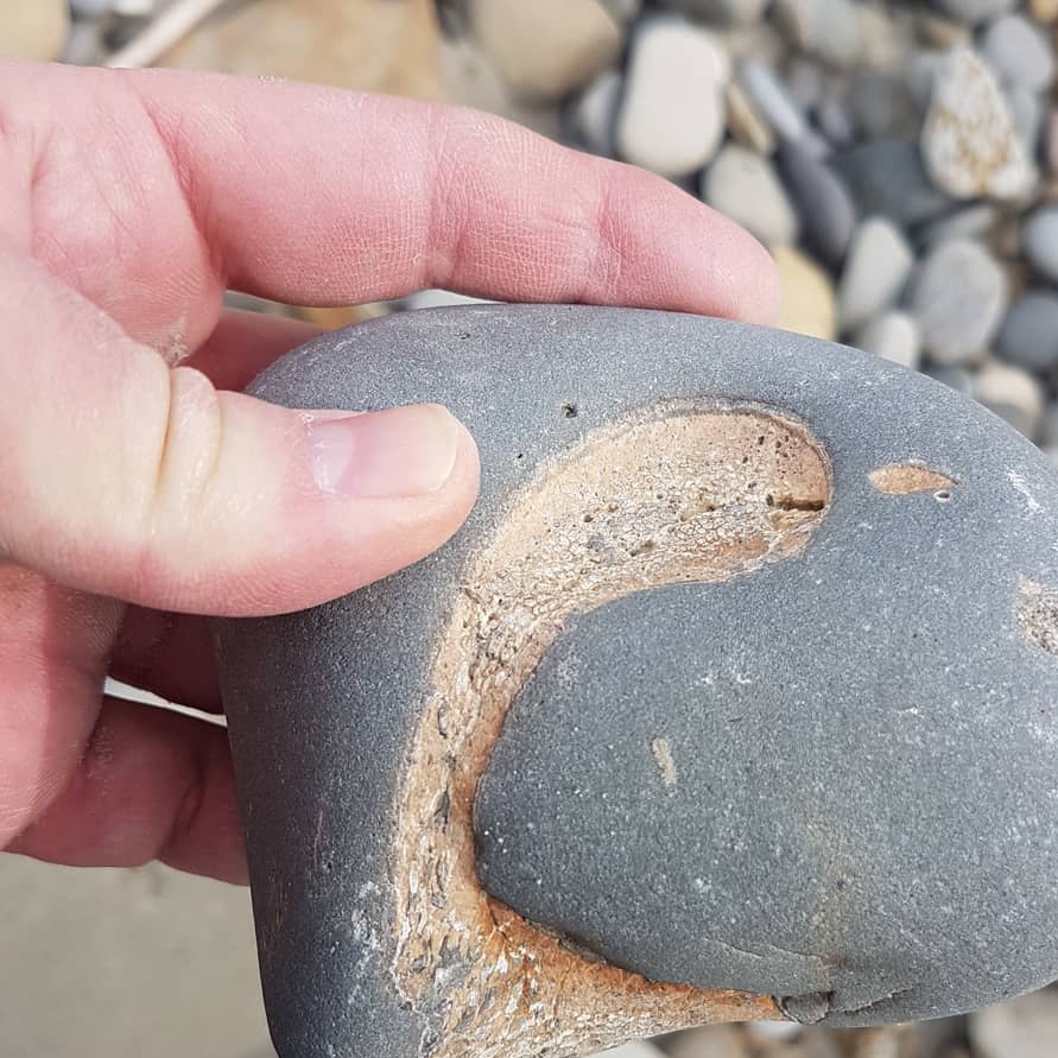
Query: From this vantage point, how far off is the tan pebble at pixel (805,295), in centimeters? Roughly is fine.
Result: 43 centimeters
